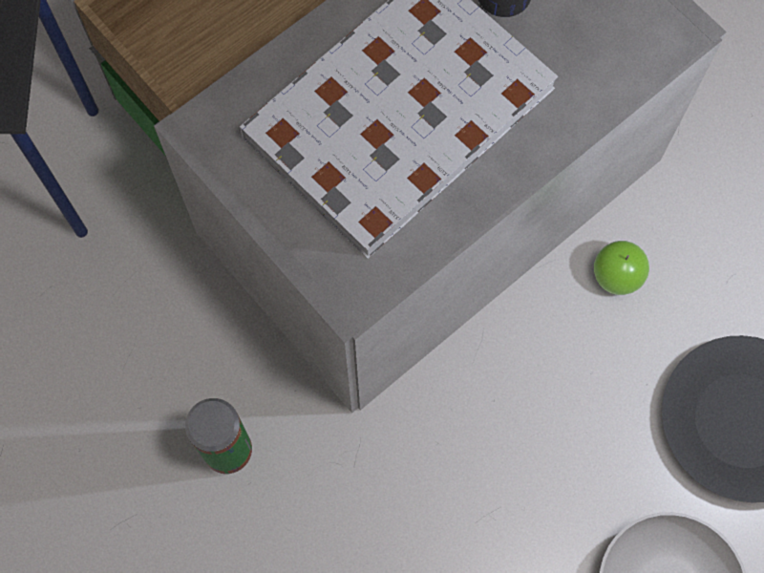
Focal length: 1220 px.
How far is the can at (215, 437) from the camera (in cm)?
115.1
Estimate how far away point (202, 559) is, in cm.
127.7
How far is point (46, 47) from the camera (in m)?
1.472
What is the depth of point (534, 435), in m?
1.320
